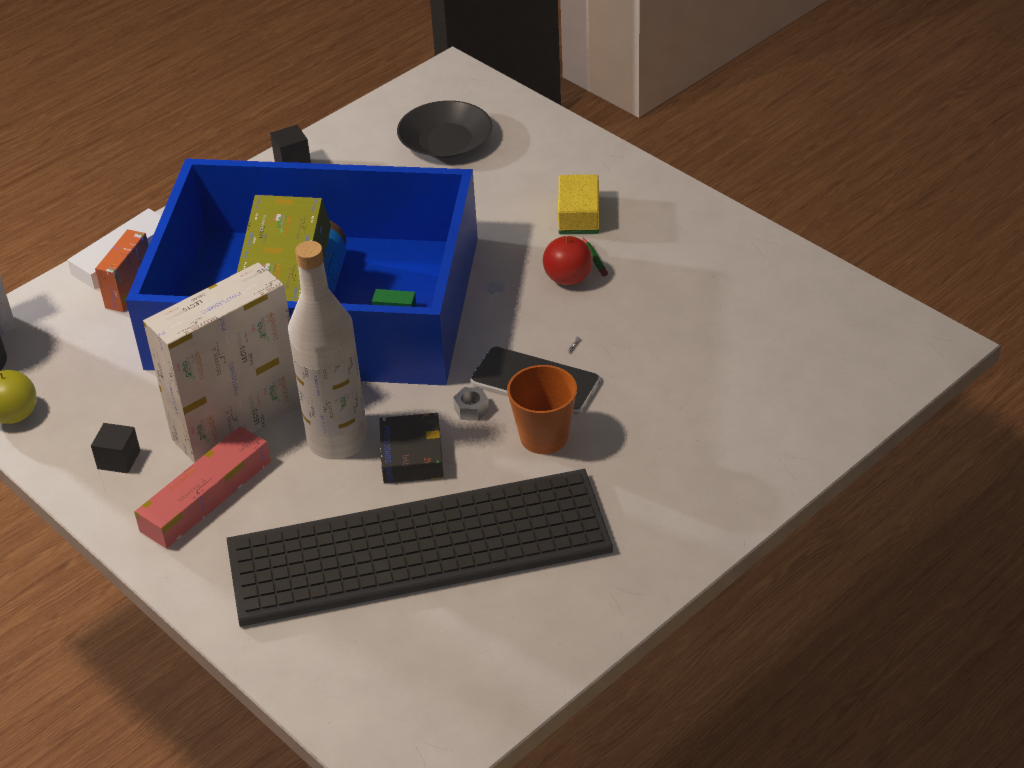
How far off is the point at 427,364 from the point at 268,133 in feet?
5.74

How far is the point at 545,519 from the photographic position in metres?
2.12

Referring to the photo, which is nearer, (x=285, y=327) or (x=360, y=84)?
(x=285, y=327)

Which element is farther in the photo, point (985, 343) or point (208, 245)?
point (208, 245)

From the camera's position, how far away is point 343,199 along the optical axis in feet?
8.20

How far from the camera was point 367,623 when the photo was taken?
6.694 feet

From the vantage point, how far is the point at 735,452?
2.21 m

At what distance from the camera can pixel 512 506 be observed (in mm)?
2138

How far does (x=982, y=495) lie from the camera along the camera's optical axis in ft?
10.03

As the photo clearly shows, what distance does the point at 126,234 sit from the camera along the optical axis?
8.079 ft

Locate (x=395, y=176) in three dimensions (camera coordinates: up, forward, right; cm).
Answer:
(28.1, 246.2, -15.8)

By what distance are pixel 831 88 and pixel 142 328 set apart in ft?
6.84

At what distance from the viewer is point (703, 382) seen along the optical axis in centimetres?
230.3

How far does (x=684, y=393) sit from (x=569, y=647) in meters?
0.43

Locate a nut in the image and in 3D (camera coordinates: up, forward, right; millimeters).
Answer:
(468, 398), at (-18, 2288, -55)

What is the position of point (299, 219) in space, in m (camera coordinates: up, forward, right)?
(0.212, 2.342, -0.274)

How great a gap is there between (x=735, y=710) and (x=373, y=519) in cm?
87.0

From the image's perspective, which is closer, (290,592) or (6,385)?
(290,592)

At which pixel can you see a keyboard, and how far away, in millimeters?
[415,546], 2099 millimeters
